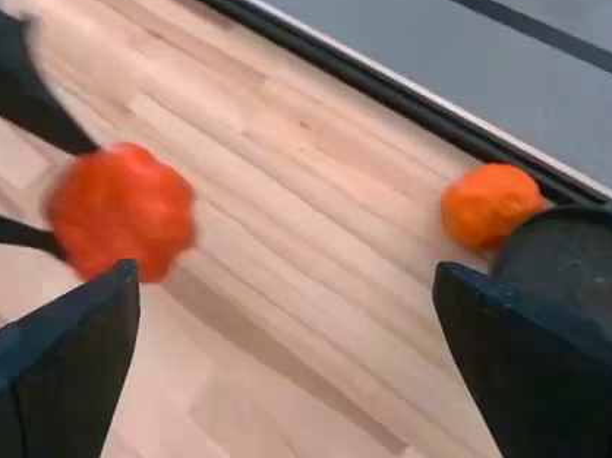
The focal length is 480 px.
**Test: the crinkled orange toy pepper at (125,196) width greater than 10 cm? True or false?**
False

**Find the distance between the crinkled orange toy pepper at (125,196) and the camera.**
Depth: 23 cm.

